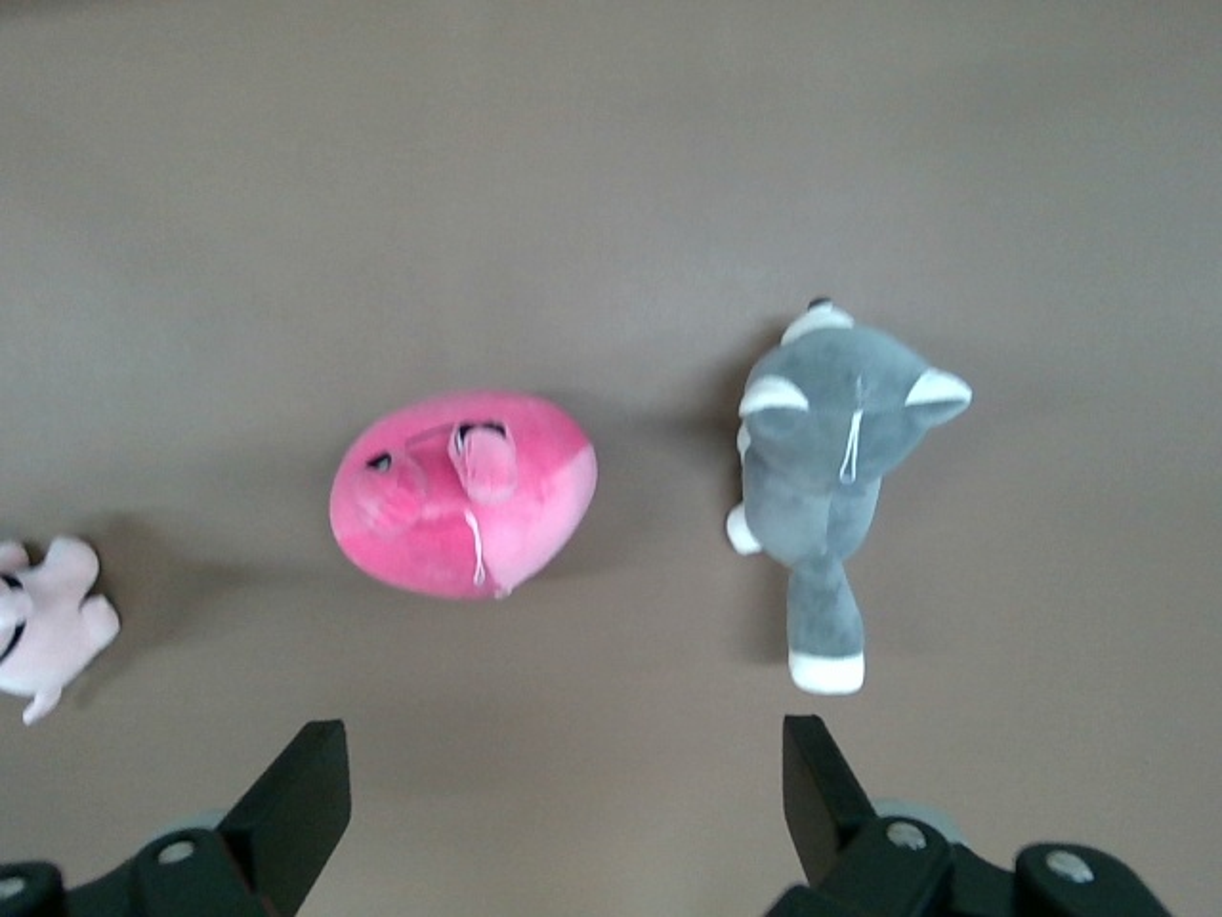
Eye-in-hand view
Looking from the camera, on which side of the pink toy located at x=464, y=493 would you find the husky located at x=833, y=459, left or right?
right
Which side of centre, right or left, is the only one the husky located at x=833, y=459 is absent from?
left
